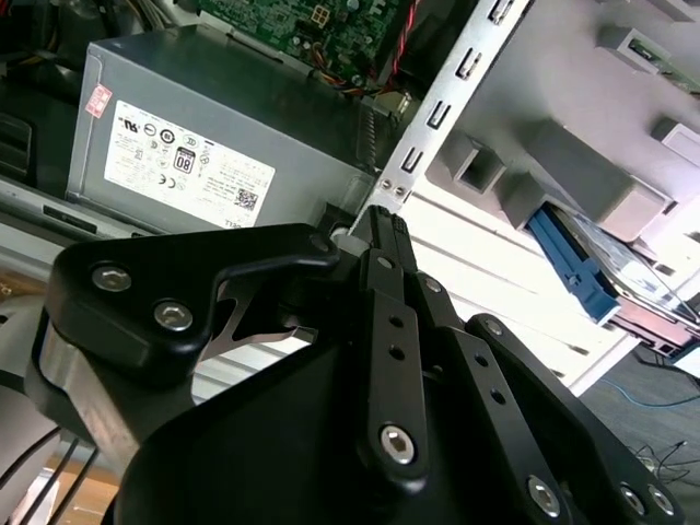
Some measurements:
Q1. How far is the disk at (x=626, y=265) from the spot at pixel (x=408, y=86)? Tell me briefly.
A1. It comes to 215 millimetres.

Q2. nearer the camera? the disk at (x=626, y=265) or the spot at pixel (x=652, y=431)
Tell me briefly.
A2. The disk at (x=626, y=265), it seems.

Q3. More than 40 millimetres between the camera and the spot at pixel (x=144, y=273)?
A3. yes

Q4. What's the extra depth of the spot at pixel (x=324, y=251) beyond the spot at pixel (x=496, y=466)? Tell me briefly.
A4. The gap is 49 millimetres.

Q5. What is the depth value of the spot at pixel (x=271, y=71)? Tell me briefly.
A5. It's roughly 290 millimetres from the lens.

